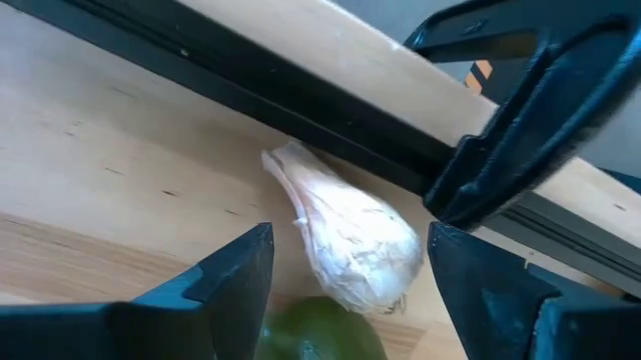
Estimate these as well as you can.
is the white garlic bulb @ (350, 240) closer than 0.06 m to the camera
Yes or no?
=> no
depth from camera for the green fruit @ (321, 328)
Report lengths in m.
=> 0.122
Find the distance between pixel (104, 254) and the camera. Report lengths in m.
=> 0.119
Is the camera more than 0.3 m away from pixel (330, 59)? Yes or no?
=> no
